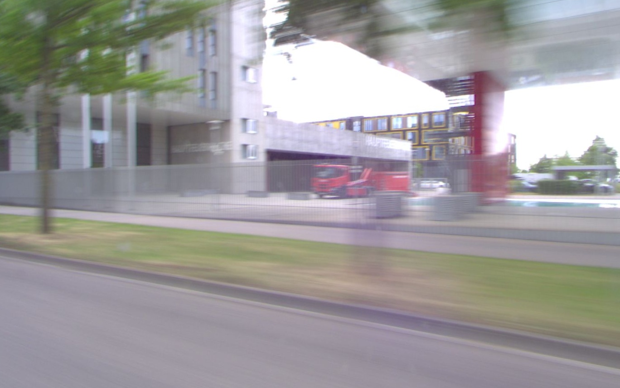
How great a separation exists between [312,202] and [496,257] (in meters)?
7.57

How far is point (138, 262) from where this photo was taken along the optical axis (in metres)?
8.05

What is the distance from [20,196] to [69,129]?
13619 mm

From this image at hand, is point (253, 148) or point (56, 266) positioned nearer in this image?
point (56, 266)

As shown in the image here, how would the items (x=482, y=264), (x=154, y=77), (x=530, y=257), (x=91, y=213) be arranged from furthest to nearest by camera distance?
(x=91, y=213) → (x=154, y=77) → (x=530, y=257) → (x=482, y=264)

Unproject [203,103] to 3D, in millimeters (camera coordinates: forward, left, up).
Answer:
(40974, 9509, 7863)

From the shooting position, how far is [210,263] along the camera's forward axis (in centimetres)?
784

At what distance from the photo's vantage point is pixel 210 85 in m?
41.4

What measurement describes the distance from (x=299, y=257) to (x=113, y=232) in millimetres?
7406

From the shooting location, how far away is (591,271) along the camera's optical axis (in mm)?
7513

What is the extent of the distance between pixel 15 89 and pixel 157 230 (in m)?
8.92

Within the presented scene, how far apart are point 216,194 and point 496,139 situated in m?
15.7

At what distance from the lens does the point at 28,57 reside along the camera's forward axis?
40.1ft

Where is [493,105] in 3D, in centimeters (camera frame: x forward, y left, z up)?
(2377, -1016, 472)

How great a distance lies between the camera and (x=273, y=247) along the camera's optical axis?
10524 millimetres

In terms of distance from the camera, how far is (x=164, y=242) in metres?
11.5

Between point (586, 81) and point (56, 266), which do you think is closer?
point (56, 266)

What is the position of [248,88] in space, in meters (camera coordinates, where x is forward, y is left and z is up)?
(45.39, 6.19, 10.25)

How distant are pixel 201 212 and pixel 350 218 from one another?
6575 mm

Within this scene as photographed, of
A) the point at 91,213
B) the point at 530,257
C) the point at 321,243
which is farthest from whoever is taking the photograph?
the point at 91,213

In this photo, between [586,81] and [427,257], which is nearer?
[427,257]

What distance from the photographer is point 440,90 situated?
27.7 meters

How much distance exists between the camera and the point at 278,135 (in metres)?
49.3
